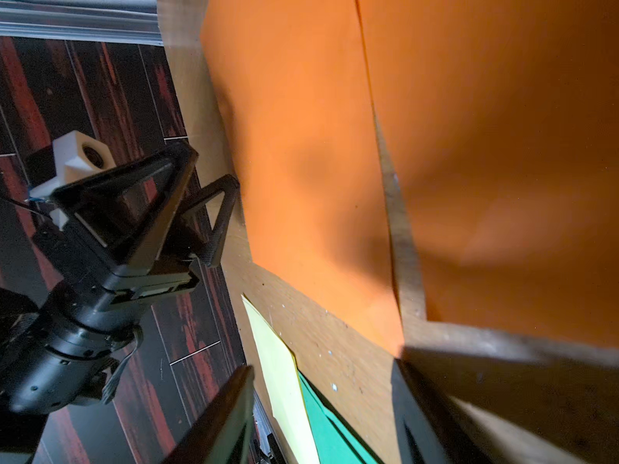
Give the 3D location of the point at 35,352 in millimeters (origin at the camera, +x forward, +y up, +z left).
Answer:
(173, -73, 177)

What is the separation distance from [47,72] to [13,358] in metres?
0.540

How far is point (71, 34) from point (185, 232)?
1.739 feet

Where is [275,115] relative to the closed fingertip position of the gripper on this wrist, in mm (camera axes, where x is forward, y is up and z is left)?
(32, 104, 20)

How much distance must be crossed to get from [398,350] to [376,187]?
55 millimetres

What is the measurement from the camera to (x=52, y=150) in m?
0.204

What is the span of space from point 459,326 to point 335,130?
0.068 m

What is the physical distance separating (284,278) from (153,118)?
1.808 feet

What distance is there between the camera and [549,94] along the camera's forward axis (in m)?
0.041

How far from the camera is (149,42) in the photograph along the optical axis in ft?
1.770

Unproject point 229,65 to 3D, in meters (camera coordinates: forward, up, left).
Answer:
(0.176, 0.105, 0.054)

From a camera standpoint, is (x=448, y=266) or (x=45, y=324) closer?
(x=448, y=266)

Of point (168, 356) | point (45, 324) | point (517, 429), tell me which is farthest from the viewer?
point (168, 356)

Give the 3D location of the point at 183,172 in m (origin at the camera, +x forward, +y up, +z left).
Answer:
(0.165, 0.035, 0.079)

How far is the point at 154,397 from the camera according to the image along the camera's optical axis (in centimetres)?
61.2

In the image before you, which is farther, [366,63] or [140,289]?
[140,289]

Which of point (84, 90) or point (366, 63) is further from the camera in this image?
point (84, 90)

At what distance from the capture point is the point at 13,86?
46.2 centimetres

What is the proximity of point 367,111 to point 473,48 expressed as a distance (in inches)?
1.20

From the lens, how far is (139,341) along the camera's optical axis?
204 mm

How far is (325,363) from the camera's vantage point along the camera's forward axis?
0.537 ft

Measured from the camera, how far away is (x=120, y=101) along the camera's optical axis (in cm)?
53.2

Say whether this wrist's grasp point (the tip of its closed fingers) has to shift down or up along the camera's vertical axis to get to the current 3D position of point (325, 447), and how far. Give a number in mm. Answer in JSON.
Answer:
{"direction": "down", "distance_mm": 105}

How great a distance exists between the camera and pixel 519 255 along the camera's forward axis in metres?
0.051

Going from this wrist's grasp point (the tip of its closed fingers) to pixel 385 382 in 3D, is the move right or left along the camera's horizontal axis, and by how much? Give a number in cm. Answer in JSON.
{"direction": "right", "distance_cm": 2.8}

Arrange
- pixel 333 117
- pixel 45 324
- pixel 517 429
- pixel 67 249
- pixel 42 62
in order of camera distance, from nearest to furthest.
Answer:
1. pixel 517 429
2. pixel 333 117
3. pixel 67 249
4. pixel 45 324
5. pixel 42 62

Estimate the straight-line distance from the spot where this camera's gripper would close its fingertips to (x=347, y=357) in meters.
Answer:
0.042
